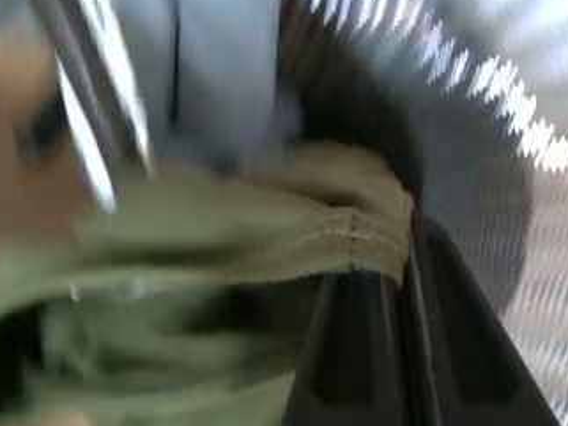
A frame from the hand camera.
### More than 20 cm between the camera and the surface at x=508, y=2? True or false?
true

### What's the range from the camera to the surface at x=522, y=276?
45.6 cm

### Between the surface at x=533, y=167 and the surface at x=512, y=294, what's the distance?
10.8 cm

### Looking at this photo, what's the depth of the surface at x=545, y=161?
44.4 cm

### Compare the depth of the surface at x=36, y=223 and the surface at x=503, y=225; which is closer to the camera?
the surface at x=503, y=225

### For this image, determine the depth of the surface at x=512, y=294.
46.1 cm

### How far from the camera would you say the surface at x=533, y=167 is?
45.6 cm

